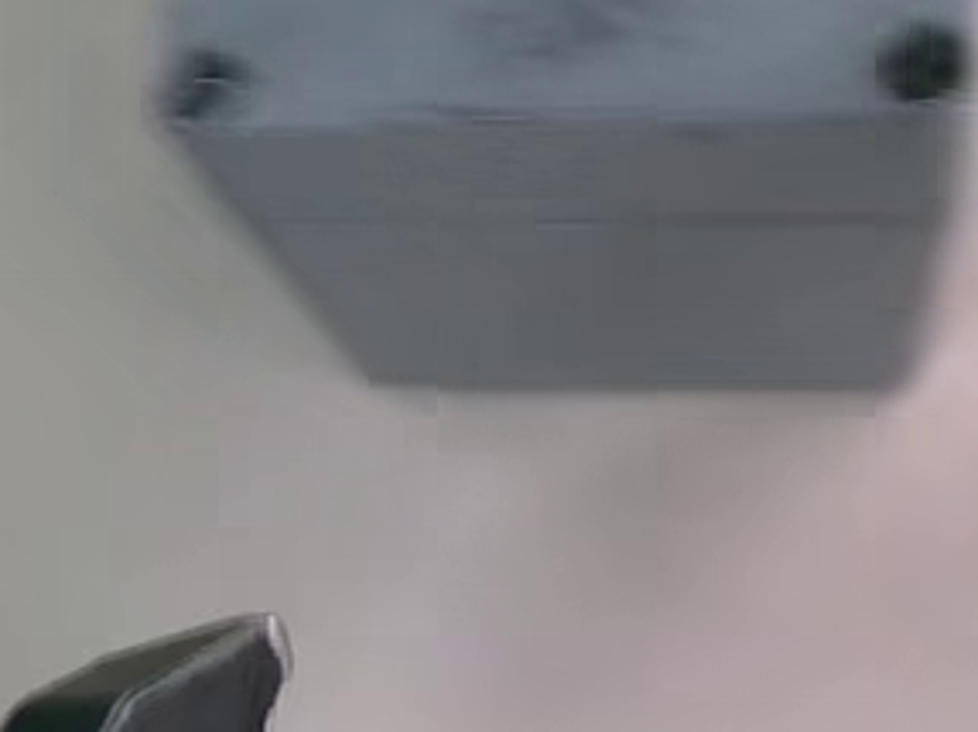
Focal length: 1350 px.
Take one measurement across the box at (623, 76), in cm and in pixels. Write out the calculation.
Real size ≈ 7.5 cm
Edges: (165, 76), (969, 76)
Size in the image = 969 - 165 = 804 px
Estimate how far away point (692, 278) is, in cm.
14.9
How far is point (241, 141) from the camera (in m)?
0.127
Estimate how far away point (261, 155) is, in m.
0.129
